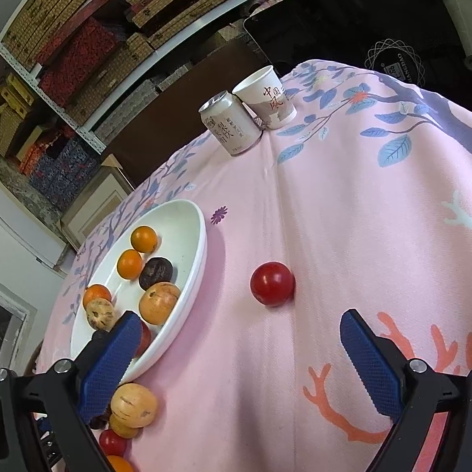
Guess how far the plate is from the lens. A rough figure will do. Reply in plain English.

From the viewpoint of this photo, the plate is 320 millimeters away.

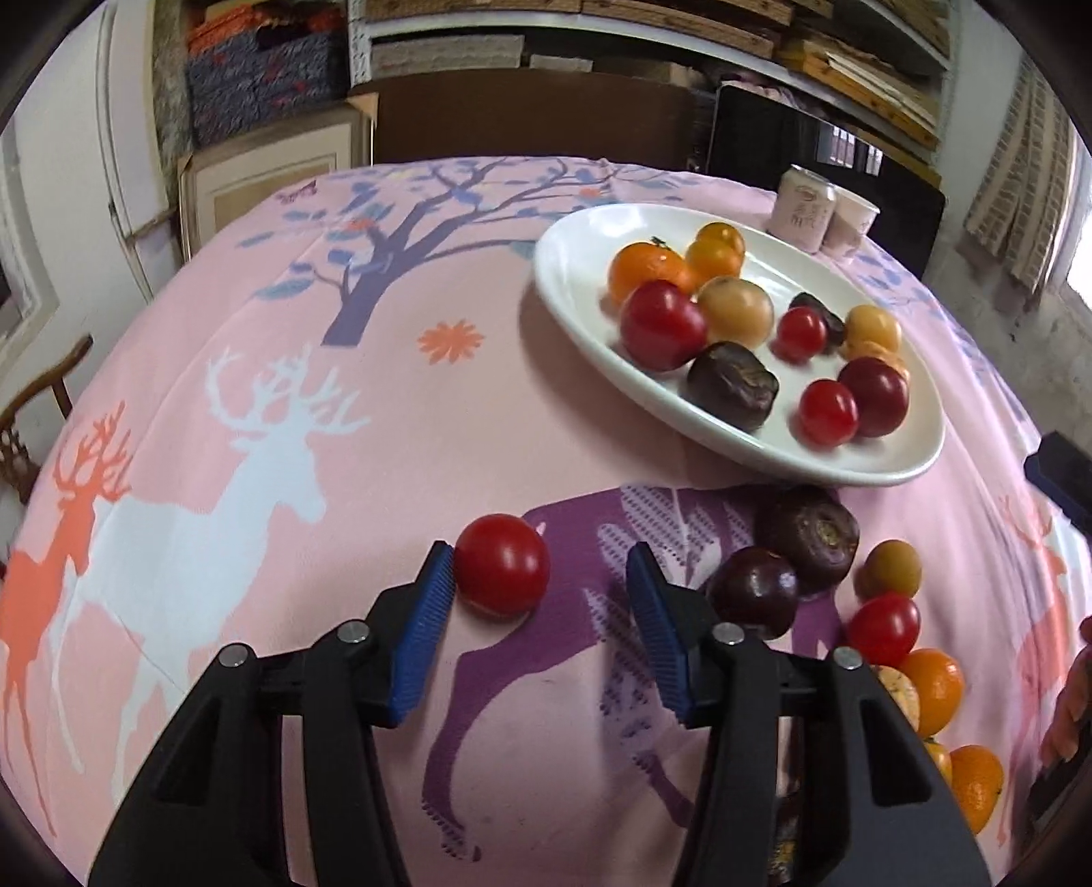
Guess how far the red fruit at pixel (665, 331) is from the lens. A rough figure will do. Reply in plain English.

From the viewpoint of this photo, the red fruit at pixel (665, 331) is 160 millimeters away.

